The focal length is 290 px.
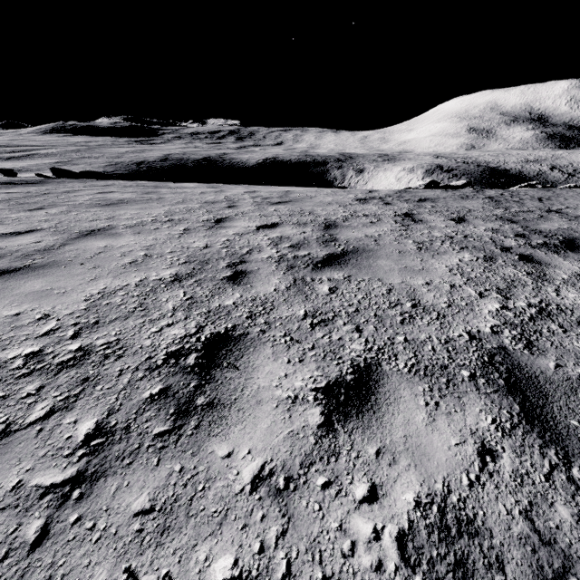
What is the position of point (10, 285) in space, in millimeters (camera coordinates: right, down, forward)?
(-2994, -53, 3105)

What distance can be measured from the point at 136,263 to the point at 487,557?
13.2 ft

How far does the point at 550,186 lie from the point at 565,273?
18.5 meters

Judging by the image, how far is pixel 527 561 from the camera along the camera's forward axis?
1.14 metres

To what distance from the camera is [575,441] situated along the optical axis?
5.26 ft

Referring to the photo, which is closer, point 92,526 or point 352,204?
point 92,526

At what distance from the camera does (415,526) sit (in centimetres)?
123

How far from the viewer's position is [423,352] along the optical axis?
2250mm

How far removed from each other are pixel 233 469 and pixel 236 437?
18 cm

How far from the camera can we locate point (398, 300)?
2.99m

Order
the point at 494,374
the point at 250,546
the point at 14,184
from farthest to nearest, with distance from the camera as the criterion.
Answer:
the point at 14,184
the point at 494,374
the point at 250,546

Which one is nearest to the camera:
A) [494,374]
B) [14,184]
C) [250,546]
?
[250,546]

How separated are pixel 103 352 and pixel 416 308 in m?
2.74

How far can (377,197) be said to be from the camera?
28.5ft

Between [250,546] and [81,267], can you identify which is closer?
[250,546]

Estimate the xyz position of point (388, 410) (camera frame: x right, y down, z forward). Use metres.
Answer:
(0.60, 0.73, 1.76)

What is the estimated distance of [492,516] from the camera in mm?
1273

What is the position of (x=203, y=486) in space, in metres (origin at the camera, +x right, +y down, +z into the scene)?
(-0.40, 0.92, 1.36)

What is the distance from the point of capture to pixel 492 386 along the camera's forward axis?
195cm

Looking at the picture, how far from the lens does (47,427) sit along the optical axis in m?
1.61

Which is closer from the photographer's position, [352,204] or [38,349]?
[38,349]

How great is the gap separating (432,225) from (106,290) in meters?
5.65

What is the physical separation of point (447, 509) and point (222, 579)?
0.98 meters
